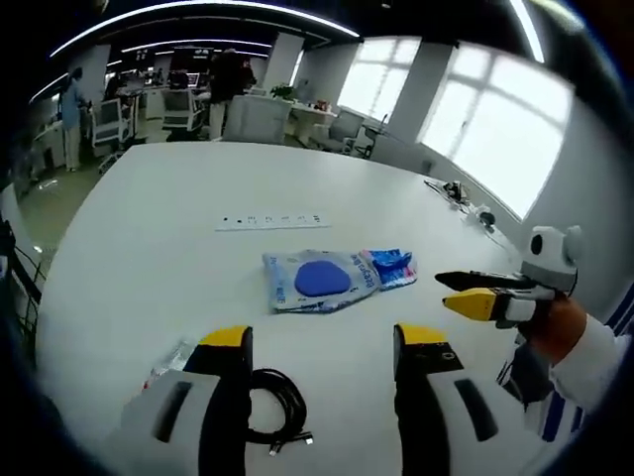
**From the camera, how far is the white power strip at pixel (273, 220)? I need it in cm. Number only.**
48.3

**Less than 61 centimeters between the lens and the smaller blue packet at pixel (391, 268)? Return a boolean.**
true

**dist the surface at (299, 230) to the smaller blue packet at pixel (391, 268)? I need it in cm. Number only.**
23.0

